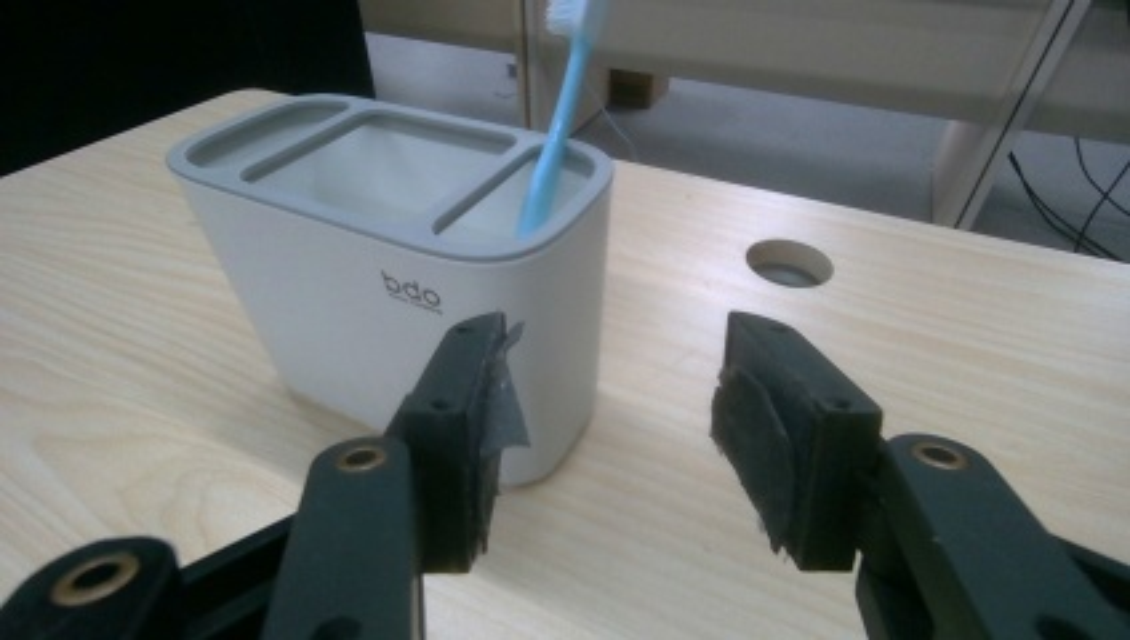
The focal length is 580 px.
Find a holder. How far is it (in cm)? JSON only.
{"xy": [331, 286], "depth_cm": 18.6}
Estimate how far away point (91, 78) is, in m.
1.064
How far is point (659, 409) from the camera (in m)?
0.255
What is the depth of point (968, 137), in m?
1.468
